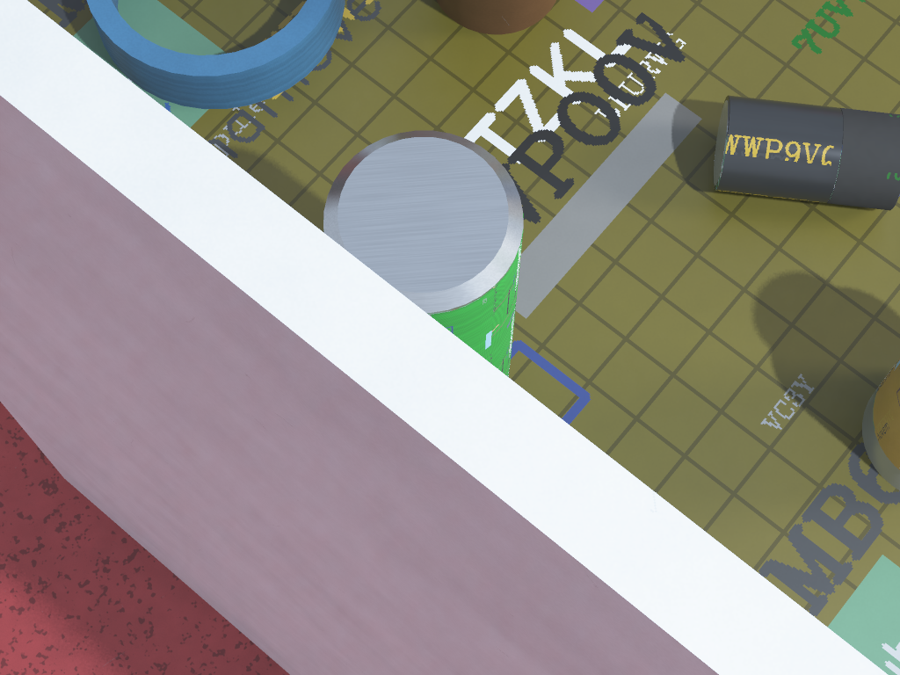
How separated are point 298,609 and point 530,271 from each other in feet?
0.902

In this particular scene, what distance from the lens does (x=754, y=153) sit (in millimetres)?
551

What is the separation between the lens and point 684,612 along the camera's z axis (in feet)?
1.006

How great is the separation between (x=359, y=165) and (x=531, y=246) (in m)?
0.148

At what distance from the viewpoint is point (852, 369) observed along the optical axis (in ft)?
1.825

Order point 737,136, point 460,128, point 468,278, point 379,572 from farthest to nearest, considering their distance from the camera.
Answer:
point 460,128, point 737,136, point 379,572, point 468,278

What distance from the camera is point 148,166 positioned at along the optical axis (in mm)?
339

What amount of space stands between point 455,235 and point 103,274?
9.3cm

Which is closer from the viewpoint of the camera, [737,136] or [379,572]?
[379,572]

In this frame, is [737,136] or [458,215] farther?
[737,136]

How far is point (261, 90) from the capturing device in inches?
23.04

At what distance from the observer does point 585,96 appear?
1.945 ft

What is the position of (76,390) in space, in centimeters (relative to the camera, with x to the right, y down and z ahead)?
(-16.0, 2.3, 70.1)

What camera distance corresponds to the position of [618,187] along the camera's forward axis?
0.580 meters

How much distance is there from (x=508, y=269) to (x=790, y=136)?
165 millimetres

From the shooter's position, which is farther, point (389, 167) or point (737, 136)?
point (737, 136)

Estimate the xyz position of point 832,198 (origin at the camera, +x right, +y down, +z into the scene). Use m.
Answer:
(0.131, -0.048, 0.560)

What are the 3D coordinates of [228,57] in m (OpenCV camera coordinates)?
(-0.077, -0.098, 0.571)

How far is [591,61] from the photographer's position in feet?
1.962

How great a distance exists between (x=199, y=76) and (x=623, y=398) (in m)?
0.184

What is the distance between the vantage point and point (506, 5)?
577 millimetres

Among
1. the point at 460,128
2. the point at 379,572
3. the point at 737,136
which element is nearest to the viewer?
the point at 379,572

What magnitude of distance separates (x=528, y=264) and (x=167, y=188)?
24.8 centimetres
